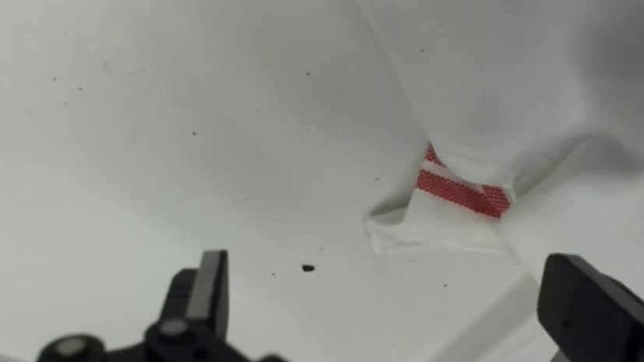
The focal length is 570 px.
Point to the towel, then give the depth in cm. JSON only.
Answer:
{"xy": [617, 206], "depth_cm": 26.1}

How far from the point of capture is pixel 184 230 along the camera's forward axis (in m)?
0.312

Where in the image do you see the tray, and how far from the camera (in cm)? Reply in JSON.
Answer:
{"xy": [8, 159], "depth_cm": 28.0}

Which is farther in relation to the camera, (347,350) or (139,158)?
(347,350)

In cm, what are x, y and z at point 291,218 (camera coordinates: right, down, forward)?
(-1.7, 2.0, 30.8)

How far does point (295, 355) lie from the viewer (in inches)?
15.03

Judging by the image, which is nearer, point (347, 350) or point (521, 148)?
point (521, 148)

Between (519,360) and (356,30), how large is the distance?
233mm

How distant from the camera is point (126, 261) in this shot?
0.327 m

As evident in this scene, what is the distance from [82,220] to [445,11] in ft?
0.702

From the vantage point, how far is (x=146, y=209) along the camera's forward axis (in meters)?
0.302

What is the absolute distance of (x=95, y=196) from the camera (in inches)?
11.66

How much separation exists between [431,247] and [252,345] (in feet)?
0.463

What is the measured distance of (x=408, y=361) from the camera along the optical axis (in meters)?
0.379

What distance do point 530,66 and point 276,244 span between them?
0.157 metres

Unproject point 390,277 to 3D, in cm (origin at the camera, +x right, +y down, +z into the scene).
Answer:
(4.0, 5.7, 33.5)

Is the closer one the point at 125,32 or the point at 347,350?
the point at 125,32

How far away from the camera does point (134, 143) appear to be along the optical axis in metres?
0.276

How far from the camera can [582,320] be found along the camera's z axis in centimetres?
14.5
